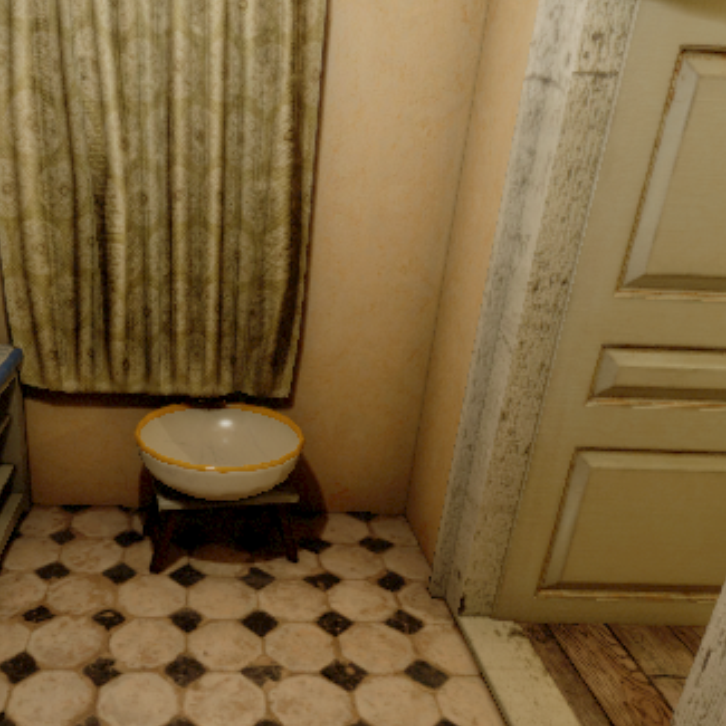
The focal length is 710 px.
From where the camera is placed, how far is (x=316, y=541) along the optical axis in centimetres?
320

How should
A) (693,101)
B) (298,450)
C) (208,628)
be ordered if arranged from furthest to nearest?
(298,450) → (208,628) → (693,101)

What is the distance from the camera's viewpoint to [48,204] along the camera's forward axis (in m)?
2.72

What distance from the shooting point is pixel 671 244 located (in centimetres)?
243

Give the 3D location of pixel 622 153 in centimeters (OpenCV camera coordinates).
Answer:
(71, -59, 231)

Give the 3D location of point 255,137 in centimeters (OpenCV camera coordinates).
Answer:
(-43, -85, 279)

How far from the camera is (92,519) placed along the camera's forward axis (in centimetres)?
310

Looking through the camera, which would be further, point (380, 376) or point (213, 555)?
point (380, 376)

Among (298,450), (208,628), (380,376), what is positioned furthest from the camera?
(380,376)

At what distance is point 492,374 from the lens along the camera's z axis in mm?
2627

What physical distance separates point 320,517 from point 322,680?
3.65 feet

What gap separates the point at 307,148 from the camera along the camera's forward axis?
2844mm

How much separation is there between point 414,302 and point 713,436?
4.01ft

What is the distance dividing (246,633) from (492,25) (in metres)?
2.40

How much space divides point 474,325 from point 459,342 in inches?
6.5

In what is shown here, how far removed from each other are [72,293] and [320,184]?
1108 mm

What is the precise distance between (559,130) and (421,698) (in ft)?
5.95

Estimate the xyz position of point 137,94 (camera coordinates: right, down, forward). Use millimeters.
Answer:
(-853, -990, 2654)

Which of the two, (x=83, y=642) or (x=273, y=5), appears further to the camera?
(x=273, y=5)

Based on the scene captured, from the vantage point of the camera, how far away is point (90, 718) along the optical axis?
6.62 feet

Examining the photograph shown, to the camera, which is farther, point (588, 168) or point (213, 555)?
point (213, 555)

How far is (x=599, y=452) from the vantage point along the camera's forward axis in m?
2.65

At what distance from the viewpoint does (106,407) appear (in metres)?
3.09
